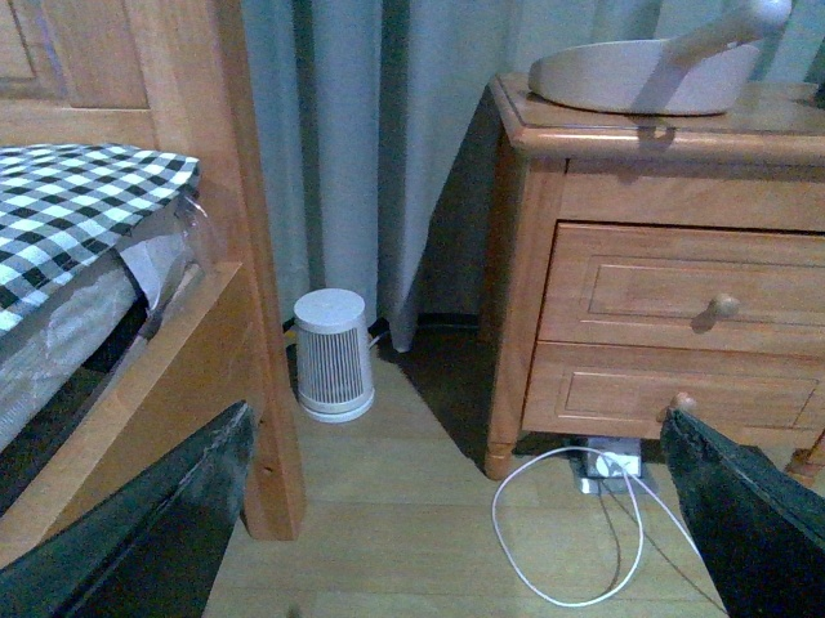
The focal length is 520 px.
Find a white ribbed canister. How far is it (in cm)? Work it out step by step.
Pixel: (333, 353)
Endpoints: (332, 288), (336, 422)
Apparent span = √((336 − 332)² + (422 − 288)²) = 134 px
Physical span ≈ 22.9 cm
Distance = focal length × physical span / apparent span = 520 × 22.9 / 134 = 88.9 cm
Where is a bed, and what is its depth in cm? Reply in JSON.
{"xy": [79, 207], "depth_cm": 29.7}
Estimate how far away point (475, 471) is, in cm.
80.0
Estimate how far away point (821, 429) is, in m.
0.635
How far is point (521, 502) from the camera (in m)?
0.747
